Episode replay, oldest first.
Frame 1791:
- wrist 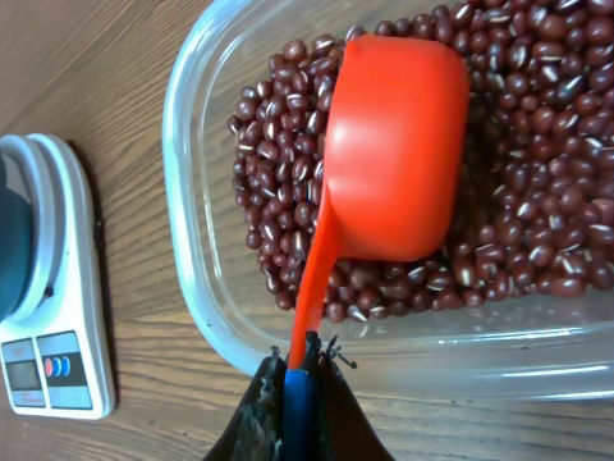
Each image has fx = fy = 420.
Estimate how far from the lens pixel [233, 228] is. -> About 22.5 cm.
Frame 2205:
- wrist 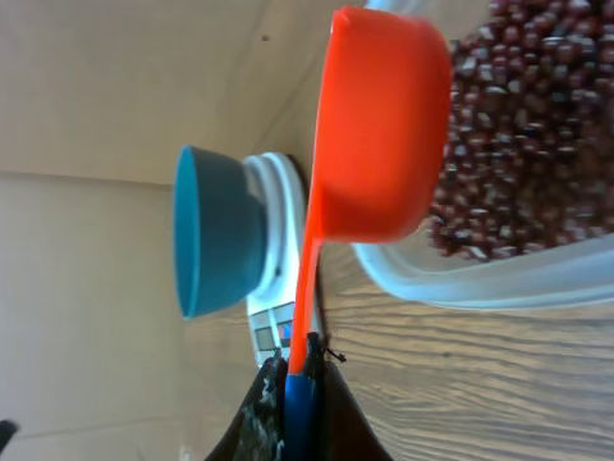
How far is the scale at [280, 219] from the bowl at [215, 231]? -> About 6.2 cm.
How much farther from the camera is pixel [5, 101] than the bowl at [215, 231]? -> About 33.6 cm.
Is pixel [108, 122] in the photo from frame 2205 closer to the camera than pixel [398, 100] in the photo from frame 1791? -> No.
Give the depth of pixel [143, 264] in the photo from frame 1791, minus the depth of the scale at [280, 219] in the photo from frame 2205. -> -9.7 cm.
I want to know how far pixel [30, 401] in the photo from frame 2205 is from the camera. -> About 99.2 cm.
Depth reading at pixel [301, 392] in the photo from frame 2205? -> About 7.4 cm.
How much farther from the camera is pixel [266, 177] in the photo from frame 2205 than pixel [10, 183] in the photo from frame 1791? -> 11.2 cm.
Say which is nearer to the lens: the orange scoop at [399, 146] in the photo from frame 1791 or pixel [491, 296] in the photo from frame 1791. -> The orange scoop at [399, 146] in the photo from frame 1791.
